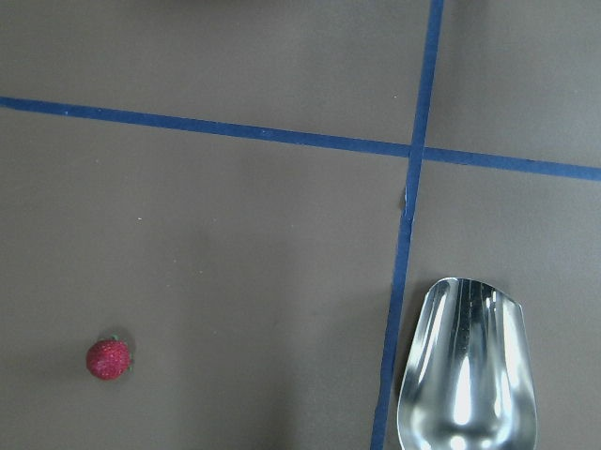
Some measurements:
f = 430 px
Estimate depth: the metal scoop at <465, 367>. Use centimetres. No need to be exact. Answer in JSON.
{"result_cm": 33}
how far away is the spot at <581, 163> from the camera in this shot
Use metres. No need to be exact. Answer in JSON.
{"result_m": 0.34}
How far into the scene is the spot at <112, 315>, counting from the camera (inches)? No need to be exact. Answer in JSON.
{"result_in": 14}
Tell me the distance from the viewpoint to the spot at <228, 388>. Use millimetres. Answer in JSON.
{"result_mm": 349}
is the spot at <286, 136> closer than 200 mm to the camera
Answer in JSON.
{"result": false}
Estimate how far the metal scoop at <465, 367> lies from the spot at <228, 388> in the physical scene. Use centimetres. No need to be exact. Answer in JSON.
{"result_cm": 19}
